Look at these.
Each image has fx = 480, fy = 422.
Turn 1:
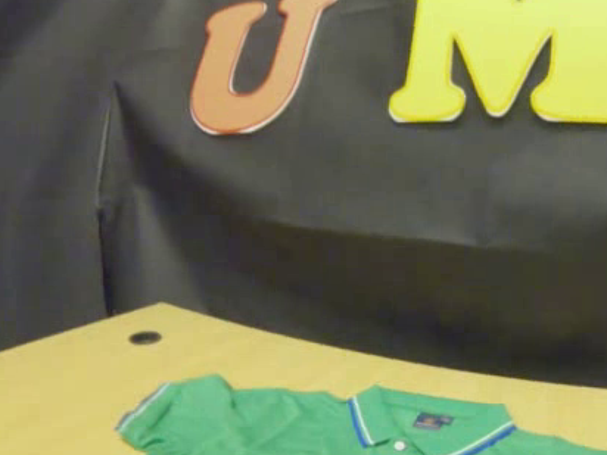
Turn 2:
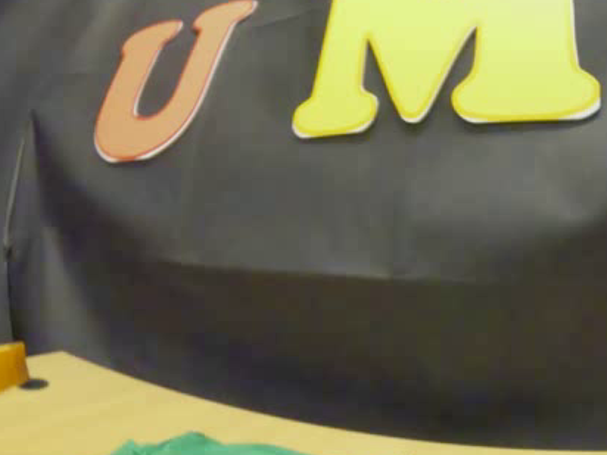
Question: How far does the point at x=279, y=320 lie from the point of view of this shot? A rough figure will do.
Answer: Around 53 centimetres.

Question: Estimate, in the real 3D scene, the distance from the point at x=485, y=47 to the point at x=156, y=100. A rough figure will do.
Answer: Around 51 centimetres.

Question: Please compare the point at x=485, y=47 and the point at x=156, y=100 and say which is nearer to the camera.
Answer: The point at x=485, y=47.

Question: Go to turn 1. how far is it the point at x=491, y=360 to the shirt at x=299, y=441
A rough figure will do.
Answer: Around 30 centimetres.

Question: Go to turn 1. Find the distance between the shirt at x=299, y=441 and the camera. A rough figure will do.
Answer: Around 42 centimetres.

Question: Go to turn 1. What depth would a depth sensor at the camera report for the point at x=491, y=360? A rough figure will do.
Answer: Around 56 centimetres.

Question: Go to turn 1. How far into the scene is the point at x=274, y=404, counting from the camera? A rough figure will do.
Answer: Around 49 centimetres.

